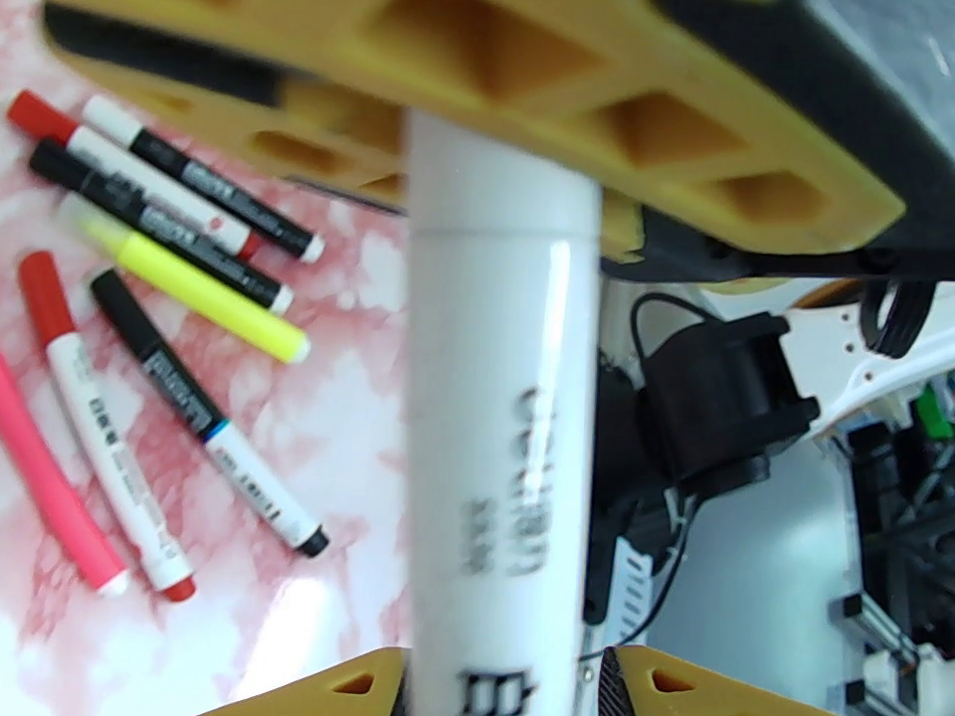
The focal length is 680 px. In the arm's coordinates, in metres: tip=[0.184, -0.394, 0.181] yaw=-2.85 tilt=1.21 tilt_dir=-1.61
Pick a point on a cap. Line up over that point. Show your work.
Cap: at (500, 181)
Spot straight below the gripper: (162, 679)
Offset right in the picture ≈ -0.045 m (as if seen from straight overhead; perspective puts the point's pixel right of the landing spot)
Offset up in the picture ≈ 0.019 m
Picture right, in the arm's axes = (cos(yaw), sin(yaw)) = (cos(-2.85), sin(-2.85)) = (-0.958, -0.287)
Picture up, in the arm's axes = (-sin(yaw), cos(yaw)) = (0.287, -0.958)
Move = offset right · picture right + offset up · picture up = -0.045 · (-0.958, -0.287) + 0.019 · (0.287, -0.958) = (0.049, -0.005) m
New position = tip + move = (0.184, -0.394) + (0.049, -0.005) = (0.233, -0.399) m
Length of the move = √(0.049² + (-0.005)²) = 0.049 m
Lined up already (within 0.02 m)? 0.049 ≥ 0.02, so no
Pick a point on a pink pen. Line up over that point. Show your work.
Pink pen: at (29, 447)
Spot straight below the gripper: (162, 679)
Offset right in the picture ≈ -0.068 m
Offset up in the picture ≈ 0.066 m
Picture right, in the arm's axes = (cos(yaw), sin(yaw)) = (cos(-2.85), sin(-2.85)) = (-0.958, -0.287)
Picture up, in the arm's axes = (-sin(yaw), cos(yaw)) = (0.287, -0.958)
Move = offset right · picture right + offset up · picture up = -0.068 · (-0.958, -0.287) + 0.066 · (0.287, -0.958) = (0.084, -0.044) m
New position = tip + move = (0.184, -0.394) + (0.084, -0.044) = (0.268, -0.438) m
Length of the move = √(0.084² + (-0.044)²) = 0.095 m
Lined up already (within 0.02 m)? 0.095 ≥ 0.02, so no
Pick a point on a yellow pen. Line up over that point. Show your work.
Yellow pen: at (199, 299)
Spot straight below the gripper: (162, 679)
Offset right in the picture ≈ -0.017 m (as if seen from straight overhead; perspective puts the point's pixel right of the landing spot)
Offset up in the picture ≈ 0.155 m
Picture right, in the arm's axes = (cos(yaw), sin(yaw)) = (cos(-2.85), sin(-2.85)) = (-0.958, -0.287)
Picture up, in the arm's axes = (-sin(yaw), cos(yaw)) = (0.287, -0.958)
Move = offset right · picture right + offset up · picture up = -0.017 · (-0.958, -0.287) + 0.155 · (0.287, -0.958) = (0.061, -0.144) m
New position = tip + move = (0.184, -0.394) + (0.061, -0.144) = (0.245, -0.538) m
Length of the move = √(0.061² + (-0.144)²) = 0.156 m
Lined up already (within 0.02 m)? 0.156 ≥ 0.02, so no
